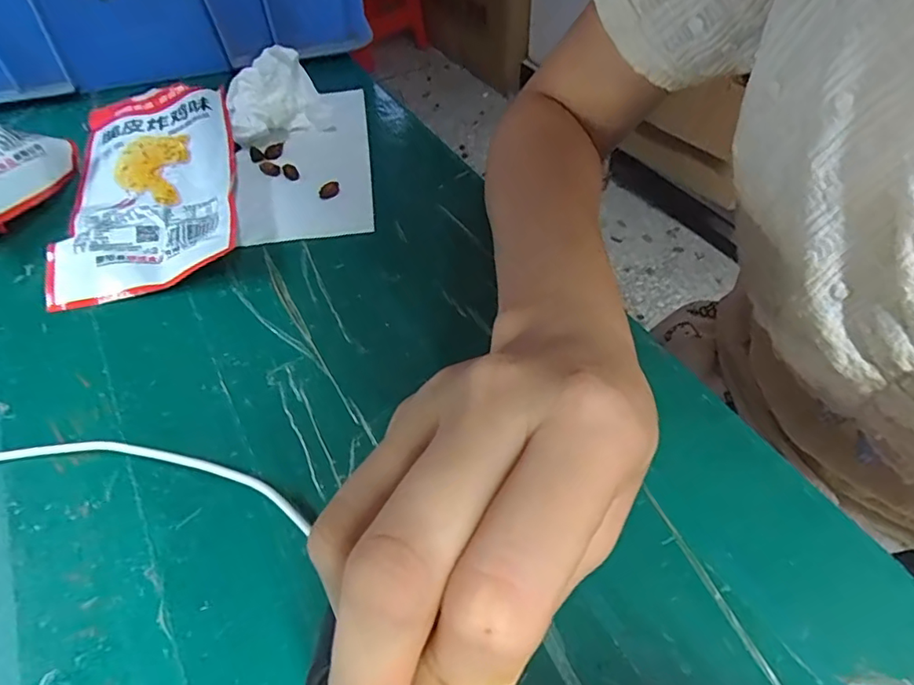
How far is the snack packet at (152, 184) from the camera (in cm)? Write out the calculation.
Edges: (140, 94), (140, 295)
Physical size ≈ 12.6 cm
Apparent size = 295 - 94 = 201 px
Focal length ≈ 550 px
Distance from the camera = focal length × physical size / apparent size = 550 × 12.6 / 201 = 34.5 cm
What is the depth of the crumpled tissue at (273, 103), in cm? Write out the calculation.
Edges: (233, 139), (329, 110)
Physical size ≈ 6.9 cm
Apparent size = √((329 - 233)² + (139 - 110)²) = 100 px
Distance from the camera = focal length × physical size / apparent size = 550 × 6.9 / 100 = 38.0 cm
